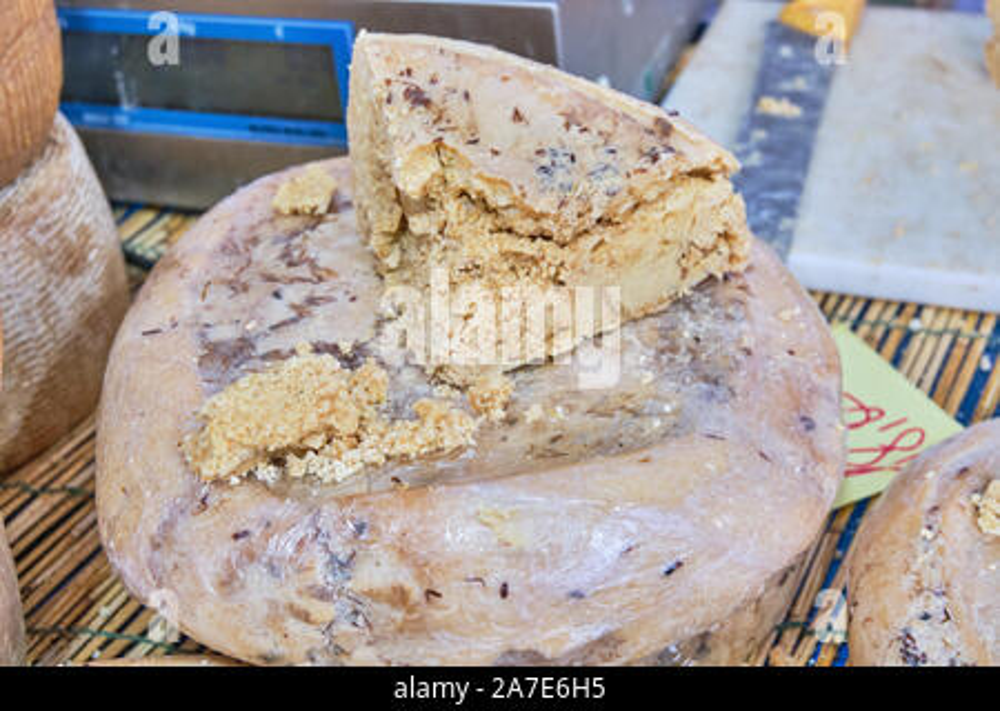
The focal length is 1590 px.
1. Quick sanity check: the cut wedge of cheese at pixel (527, 194) more than 1000 mm out from the camera? Return a boolean.
false
2. Tell which is farther away: the spot at (390, 523) or the paper label.
the paper label
3. Depth estimate for the spot at (994, 472), please. Answer in mm. A rough figure will do.
484 mm
4. The cheese crumb at pixel (314, 425): more than 800 mm from the lens or not? Return a boolean.
false
5. distance the cheese crumb at pixel (314, 425) and the paper label at pixel (881, 421)
Answer in mm. A rough figure will do.
234 mm
6. Which lies at the greater depth: the spot at (745, 361) or the spot at (830, 243)?
the spot at (830, 243)
